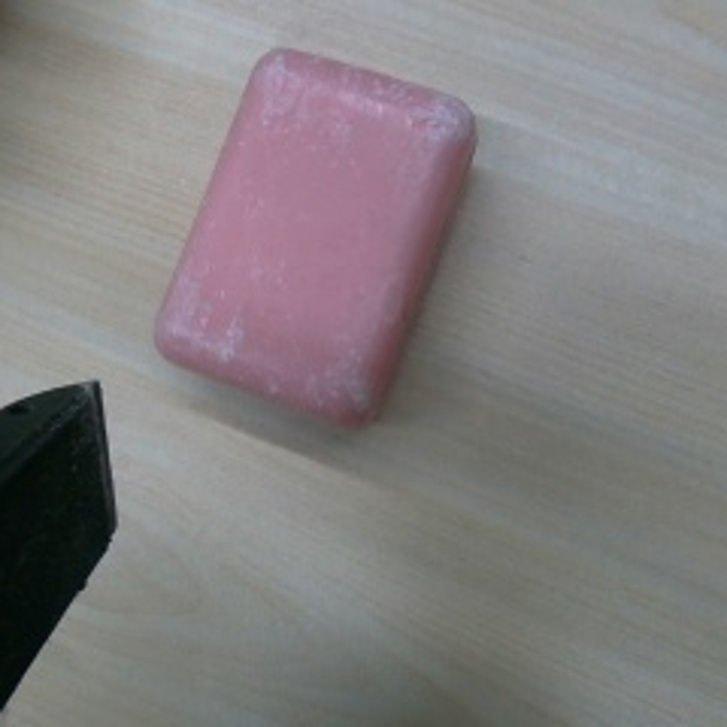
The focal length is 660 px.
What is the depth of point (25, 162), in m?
0.18
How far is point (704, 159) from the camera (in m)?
0.16
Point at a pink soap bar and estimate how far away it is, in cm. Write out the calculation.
Pixel: (316, 234)
Edges: (258, 393), (375, 75)
Apparent size = sqrt((375 - 258)^2 + (393 - 75)^2) = 339 px
Physical size ≈ 7.4 cm
Distance = focal length * physical size / apparent size = 660 * 7.4 / 339 = 14.4 cm
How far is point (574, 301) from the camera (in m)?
0.16
